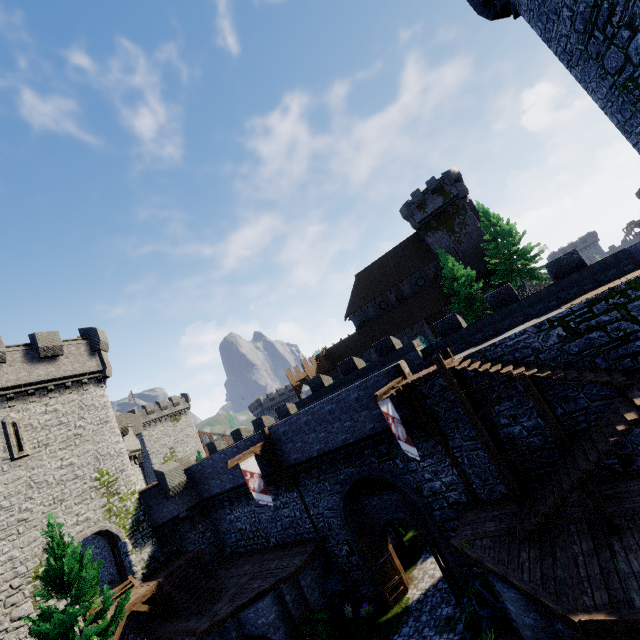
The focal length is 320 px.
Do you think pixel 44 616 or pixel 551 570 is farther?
pixel 44 616

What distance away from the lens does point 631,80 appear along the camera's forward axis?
7426 mm

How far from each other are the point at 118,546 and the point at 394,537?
17.8m

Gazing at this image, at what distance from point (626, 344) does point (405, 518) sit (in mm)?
12774

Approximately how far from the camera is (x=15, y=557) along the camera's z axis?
55.8 feet

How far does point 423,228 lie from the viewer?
41312mm

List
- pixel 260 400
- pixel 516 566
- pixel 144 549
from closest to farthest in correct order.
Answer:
pixel 516 566
pixel 144 549
pixel 260 400

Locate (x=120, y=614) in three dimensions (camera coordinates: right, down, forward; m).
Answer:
(-8.14, 12.02, 13.06)

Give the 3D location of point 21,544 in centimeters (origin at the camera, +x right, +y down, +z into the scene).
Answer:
(-1621, 1219, 1738)

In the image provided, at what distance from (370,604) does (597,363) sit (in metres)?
16.7

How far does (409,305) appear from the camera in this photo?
41.2 meters

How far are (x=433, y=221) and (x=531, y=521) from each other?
120 ft

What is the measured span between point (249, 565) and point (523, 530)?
55.2 ft

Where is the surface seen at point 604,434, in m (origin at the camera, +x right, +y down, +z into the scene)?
(8.71, 3.51, 9.80)

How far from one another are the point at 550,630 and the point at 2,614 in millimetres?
23656

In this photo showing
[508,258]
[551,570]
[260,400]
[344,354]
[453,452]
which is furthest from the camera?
[260,400]

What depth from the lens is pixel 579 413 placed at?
12.1 metres

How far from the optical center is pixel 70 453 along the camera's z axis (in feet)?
68.2

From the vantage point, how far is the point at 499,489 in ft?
45.1

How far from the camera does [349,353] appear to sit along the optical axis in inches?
1775

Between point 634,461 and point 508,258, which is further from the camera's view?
point 508,258

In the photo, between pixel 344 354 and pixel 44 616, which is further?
pixel 344 354

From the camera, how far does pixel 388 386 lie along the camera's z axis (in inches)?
522
